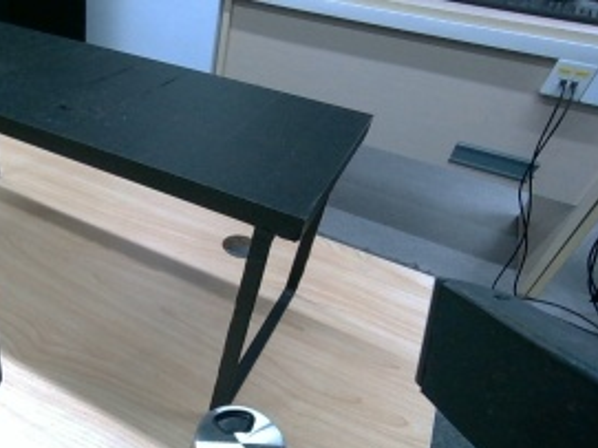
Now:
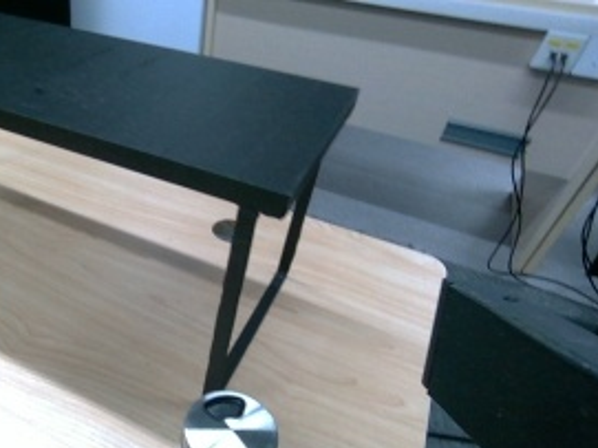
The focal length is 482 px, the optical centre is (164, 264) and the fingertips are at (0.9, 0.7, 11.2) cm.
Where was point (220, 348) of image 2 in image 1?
[230, 363]
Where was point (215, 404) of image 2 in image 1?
[225, 418]
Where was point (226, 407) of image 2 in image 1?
[235, 421]
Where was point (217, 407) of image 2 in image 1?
[227, 420]
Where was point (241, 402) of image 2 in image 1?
[250, 417]
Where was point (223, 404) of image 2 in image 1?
[233, 418]
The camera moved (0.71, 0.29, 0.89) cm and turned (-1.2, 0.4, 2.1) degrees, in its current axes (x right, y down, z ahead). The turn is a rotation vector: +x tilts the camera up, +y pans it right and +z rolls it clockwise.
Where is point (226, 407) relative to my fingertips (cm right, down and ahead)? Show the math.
In image 1: (235, 421)
Lens distortion: small
Corrected for the turn = (235, 421) rotated by (1.2, -0.4, -2.1) degrees = (237, 407)
Disparity in x = 237 - 226 = 11 px
Pixels from centre = 237 - 164 = 73 px
Depth = (focal length * move right - pixels from centre * move ahead) / disparity = (482 * 0.71 - 73 * 0.89) / 11 = (342.22 - 64.97) / 11 = 277.25 / 11 = 25.2 cm
Right of the camera = (x - centre x) * depth / focal length = (226 - 164) * 25.2 / 482 = 3.2 cm
Down from the camera = (y - centre y) * depth / focal length = (407 - 264) * 25.2 / 482 = 7.5 cm
From the fingertips = (right, down, depth) - fingertips = (3.2, 7.5, 25.2) - (0.9, 0.7, 11.2) = (2.3, 6.8, 14.0) cm
Would closing now pinch that exact spot? no
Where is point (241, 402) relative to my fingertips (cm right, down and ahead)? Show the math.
In image 1: (250, 417)
Lens distortion: small
Corrected for the turn = (250, 417) rotated by (1.2, -0.4, -2.1) degrees = (251, 403)
Disparity in x = 251 - 241 = 10 px
Pixels from centre = 251 - 164 = 87 px
Depth = (focal length * move right - pixels from centre * move ahead) / disparity = (482 * 0.71 - 87 * 0.89) / 10 = (342.22 - 77.43) / 10 = 264.79 / 10 = 26.5 cm
Right of the camera = (x - centre x) * depth / focal length = (241 - 164) * 26.5 / 482 = 4.2 cm
Down from the camera = (y - centre y) * depth / focal length = (402 - 264) * 26.5 / 482 = 7.6 cm
From the fingertips = (right, down, depth) - fingertips = (4.2, 7.6, 26.5) - (0.9, 0.7, 11.2) = (3.3, 6.9, 15.3) cm
Would closing now pinch that exact spot? no
